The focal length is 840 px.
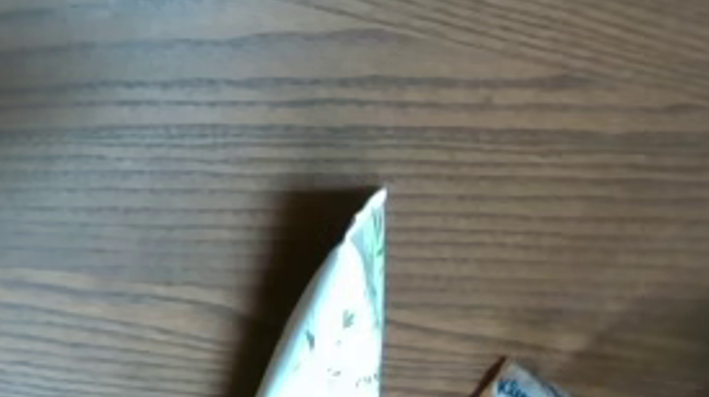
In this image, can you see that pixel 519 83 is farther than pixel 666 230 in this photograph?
No

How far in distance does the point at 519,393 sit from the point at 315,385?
128 mm

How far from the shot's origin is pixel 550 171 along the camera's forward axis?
40.4 centimetres

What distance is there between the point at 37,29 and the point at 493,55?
0.632 feet

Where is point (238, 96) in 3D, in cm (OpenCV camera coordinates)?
(-4.7, -4.0, 32.9)

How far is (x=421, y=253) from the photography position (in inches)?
15.21

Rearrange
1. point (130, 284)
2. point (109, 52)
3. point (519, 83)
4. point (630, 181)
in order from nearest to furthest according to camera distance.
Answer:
point (109, 52) < point (130, 284) < point (519, 83) < point (630, 181)

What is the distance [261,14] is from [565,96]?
0.151 m

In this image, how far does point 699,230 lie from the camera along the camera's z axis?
0.455 m

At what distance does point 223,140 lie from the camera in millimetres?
331

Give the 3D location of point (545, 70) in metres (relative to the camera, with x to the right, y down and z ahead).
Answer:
(0.083, -0.057, 0.387)

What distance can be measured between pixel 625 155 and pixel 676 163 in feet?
0.107

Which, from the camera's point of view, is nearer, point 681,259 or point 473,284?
point 473,284

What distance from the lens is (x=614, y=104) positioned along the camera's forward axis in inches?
16.10

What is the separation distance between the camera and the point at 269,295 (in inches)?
14.11

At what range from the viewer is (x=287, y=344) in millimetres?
329

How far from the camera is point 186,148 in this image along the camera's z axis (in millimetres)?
325

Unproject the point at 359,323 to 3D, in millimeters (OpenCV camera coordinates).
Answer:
(1, 48, 329)

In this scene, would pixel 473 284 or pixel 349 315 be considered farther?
pixel 473 284

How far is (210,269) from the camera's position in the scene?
13.52 inches

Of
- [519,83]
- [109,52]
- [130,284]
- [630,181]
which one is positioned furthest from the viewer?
[630,181]

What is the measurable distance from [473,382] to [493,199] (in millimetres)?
93

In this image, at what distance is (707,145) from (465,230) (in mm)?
139
